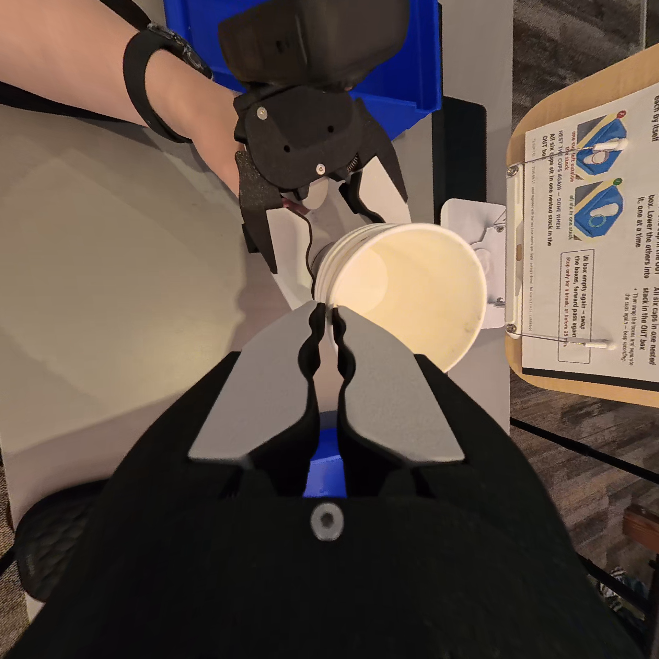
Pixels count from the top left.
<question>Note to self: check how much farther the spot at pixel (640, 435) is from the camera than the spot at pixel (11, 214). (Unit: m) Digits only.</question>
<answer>1.811</answer>
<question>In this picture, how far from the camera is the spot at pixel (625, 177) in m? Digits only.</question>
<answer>0.275</answer>
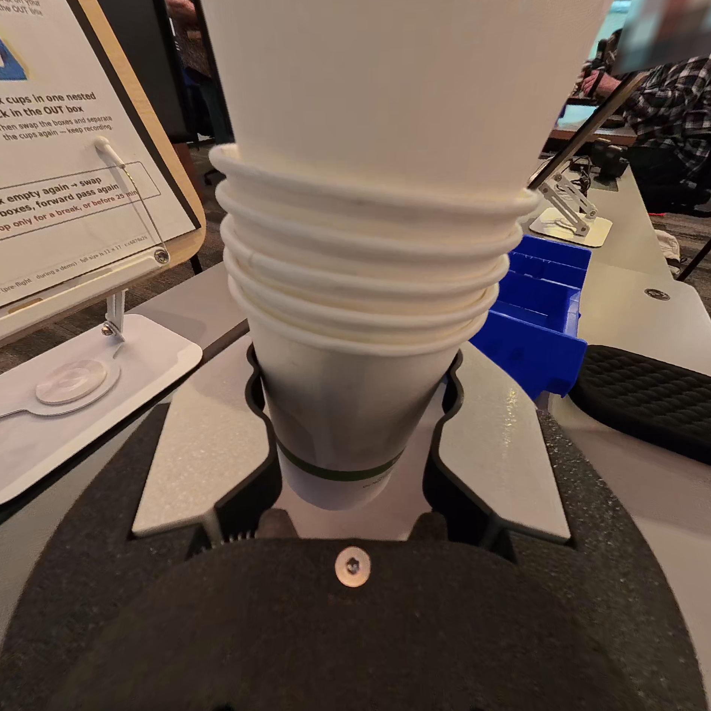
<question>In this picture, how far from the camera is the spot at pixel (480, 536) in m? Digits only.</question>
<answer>0.064</answer>
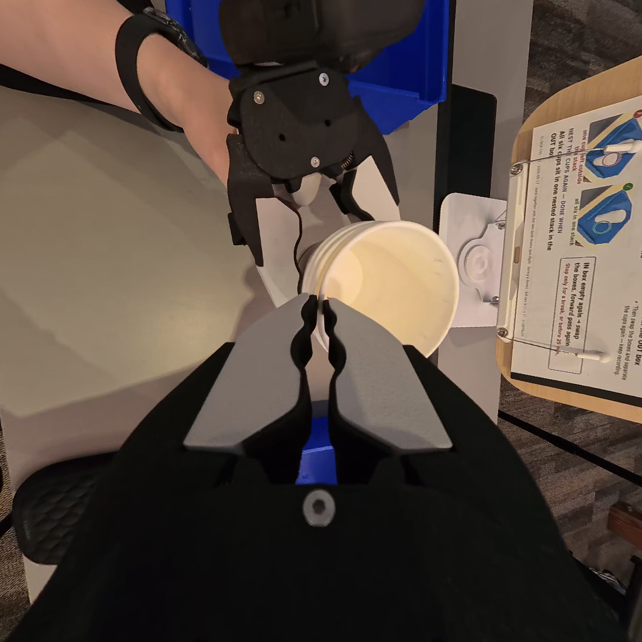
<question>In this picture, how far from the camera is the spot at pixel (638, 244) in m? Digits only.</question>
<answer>0.254</answer>
